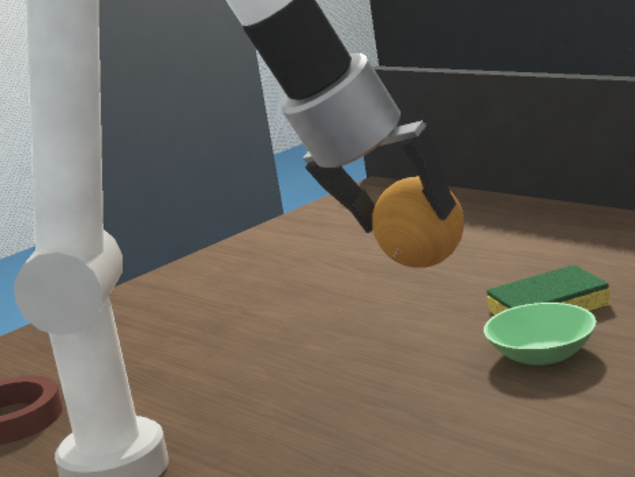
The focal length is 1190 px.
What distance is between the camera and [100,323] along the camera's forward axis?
39.93 inches

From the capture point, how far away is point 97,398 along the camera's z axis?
3.368 ft

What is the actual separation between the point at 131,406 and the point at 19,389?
24.7cm

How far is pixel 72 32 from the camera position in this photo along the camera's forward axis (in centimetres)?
92.6

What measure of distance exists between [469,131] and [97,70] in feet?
2.710

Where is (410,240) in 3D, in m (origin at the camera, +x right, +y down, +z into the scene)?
(0.075, 0.002, 0.960)

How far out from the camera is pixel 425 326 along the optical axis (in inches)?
50.43

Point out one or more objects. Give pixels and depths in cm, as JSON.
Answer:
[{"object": "sponge", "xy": [552, 290], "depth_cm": 125.0}, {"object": "bowl", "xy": [540, 331], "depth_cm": 120.3}]

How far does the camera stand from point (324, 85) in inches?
35.58

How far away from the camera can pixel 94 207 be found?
98.5cm

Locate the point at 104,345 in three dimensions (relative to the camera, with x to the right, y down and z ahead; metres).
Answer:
(-0.181, 0.091, 1.020)

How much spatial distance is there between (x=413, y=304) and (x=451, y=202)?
1.316 ft

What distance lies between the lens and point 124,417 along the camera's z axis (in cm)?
104.5

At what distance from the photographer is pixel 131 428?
3.456 feet
